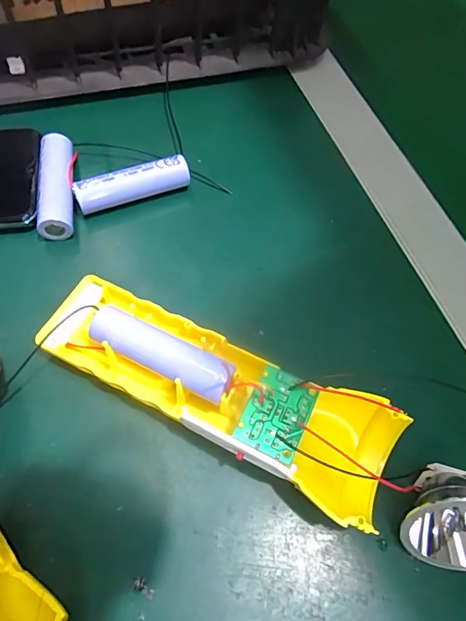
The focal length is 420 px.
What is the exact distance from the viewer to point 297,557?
0.566 feet

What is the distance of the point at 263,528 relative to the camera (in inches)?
7.02

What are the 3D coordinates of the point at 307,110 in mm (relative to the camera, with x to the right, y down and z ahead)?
(54, -145, 303)

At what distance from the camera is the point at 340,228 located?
0.824ft

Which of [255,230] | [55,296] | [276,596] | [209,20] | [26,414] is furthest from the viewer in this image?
[209,20]

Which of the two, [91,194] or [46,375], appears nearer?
[46,375]

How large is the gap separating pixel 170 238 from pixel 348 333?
11.7 cm

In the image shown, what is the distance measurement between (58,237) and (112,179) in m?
0.044

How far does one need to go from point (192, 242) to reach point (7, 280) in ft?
0.337

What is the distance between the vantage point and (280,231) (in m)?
0.249

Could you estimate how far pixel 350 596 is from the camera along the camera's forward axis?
0.169 metres

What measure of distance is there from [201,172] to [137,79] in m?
0.093

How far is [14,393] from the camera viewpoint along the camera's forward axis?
19.5 cm

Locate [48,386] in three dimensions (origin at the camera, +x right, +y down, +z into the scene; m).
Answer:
(-0.087, 0.036, 0.199)

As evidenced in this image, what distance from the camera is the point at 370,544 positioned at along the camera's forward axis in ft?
0.581

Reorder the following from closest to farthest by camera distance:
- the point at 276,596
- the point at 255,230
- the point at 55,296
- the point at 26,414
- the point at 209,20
the point at 276,596
the point at 26,414
the point at 55,296
the point at 255,230
the point at 209,20

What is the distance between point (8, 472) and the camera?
178mm

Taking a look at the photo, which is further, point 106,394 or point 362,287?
point 362,287

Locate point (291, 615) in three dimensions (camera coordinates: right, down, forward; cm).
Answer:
(2.3, 11.9, 16.4)

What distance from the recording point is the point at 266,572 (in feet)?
0.561

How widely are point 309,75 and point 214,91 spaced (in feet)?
0.259

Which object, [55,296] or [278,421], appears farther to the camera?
[55,296]

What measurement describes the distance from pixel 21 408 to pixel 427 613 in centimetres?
19.2
